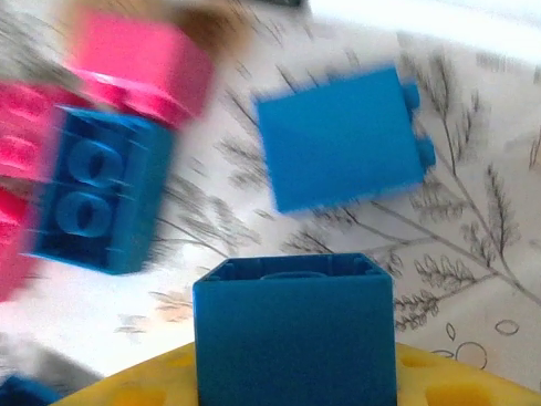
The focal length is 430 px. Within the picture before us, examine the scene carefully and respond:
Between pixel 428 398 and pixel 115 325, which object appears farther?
pixel 115 325

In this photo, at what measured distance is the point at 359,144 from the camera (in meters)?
0.109

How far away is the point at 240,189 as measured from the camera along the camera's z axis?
14.7 centimetres

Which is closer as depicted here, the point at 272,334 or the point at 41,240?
the point at 272,334

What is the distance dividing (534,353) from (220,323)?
107mm

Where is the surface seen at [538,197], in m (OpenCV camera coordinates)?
(0.082, -0.002, 0.127)

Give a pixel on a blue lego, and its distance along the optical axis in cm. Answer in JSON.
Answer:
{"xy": [295, 360], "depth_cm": 6.5}

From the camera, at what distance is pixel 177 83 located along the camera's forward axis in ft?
0.423

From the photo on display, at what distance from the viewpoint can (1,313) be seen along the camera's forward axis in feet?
0.535

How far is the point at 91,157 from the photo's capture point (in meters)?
0.138

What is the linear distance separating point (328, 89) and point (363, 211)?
0.145 feet

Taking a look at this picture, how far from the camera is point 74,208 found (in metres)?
0.137

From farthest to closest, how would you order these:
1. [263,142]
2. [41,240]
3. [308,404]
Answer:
[41,240] → [263,142] → [308,404]

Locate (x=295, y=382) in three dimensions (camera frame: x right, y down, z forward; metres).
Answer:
(0.004, 0.027, 0.064)

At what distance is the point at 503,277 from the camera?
127 millimetres

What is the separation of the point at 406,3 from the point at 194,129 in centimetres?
8.0

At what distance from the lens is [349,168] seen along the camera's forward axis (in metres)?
0.109

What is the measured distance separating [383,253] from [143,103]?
0.086 m
